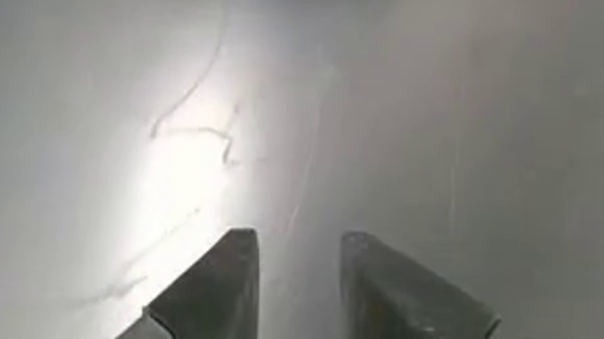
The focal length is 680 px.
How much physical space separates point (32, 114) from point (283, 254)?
0.329ft

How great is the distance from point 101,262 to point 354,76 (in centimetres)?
10.4

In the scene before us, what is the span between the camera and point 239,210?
0.729 ft

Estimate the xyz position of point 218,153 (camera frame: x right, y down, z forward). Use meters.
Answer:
(-0.028, -0.005, 0.225)

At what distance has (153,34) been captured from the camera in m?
0.231

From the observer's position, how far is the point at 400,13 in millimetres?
227

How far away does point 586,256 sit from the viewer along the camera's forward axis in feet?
0.707

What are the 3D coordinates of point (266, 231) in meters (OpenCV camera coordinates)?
(-0.012, 0.020, 0.221)

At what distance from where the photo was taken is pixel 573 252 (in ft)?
0.708

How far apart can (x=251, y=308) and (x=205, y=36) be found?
0.160 metres

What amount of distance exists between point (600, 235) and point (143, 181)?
146 millimetres

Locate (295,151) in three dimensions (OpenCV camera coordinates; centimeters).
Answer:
(-0.3, -0.6, 22.3)

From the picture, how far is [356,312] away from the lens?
0.095m

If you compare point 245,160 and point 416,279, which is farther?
point 245,160

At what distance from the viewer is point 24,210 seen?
0.741 ft

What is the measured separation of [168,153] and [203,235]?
3.0 cm

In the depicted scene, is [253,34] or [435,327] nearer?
[435,327]

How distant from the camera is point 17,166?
0.747ft

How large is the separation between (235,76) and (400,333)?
0.161m

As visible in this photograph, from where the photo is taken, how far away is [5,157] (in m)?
0.228
